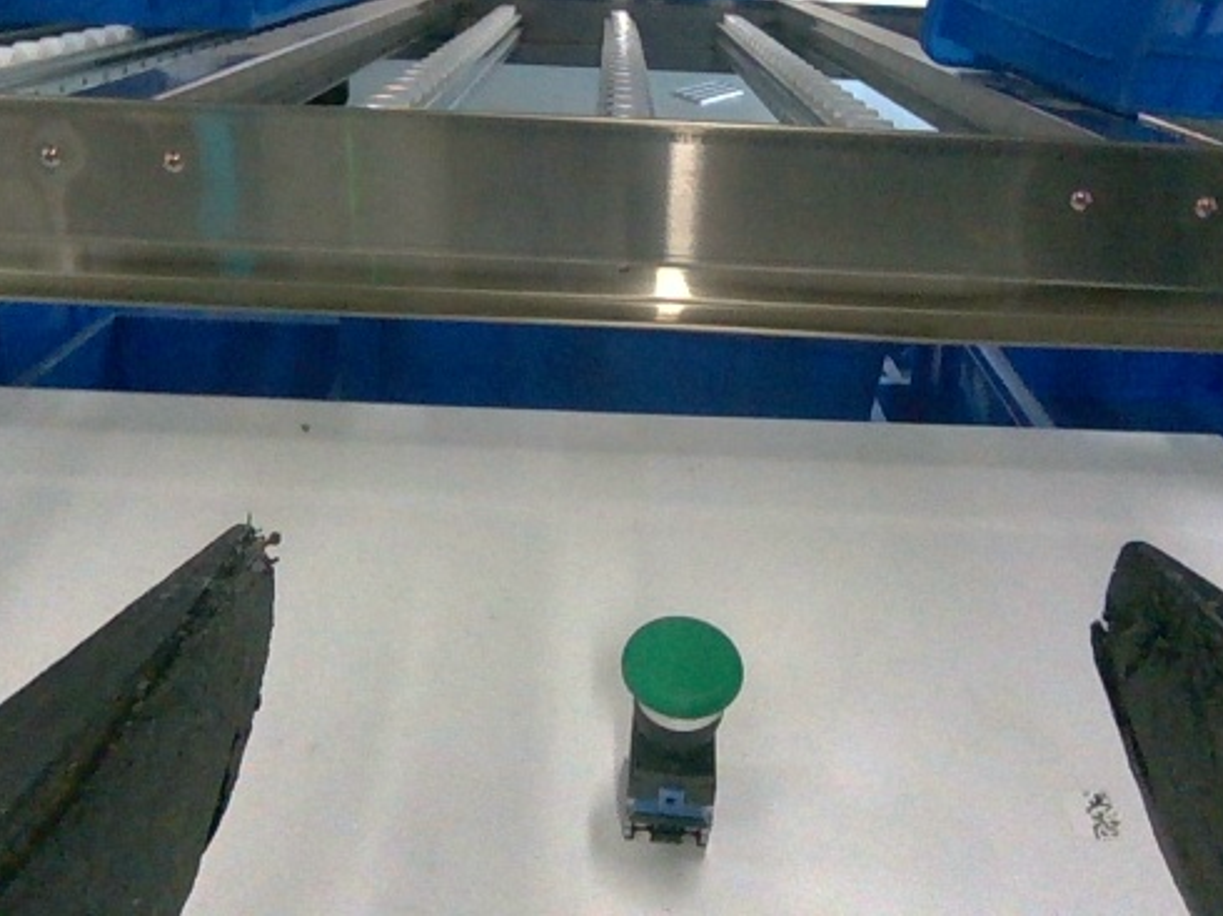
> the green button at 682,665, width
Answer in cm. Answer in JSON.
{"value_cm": 3.7}
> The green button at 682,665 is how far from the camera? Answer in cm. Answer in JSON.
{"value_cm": 31.0}
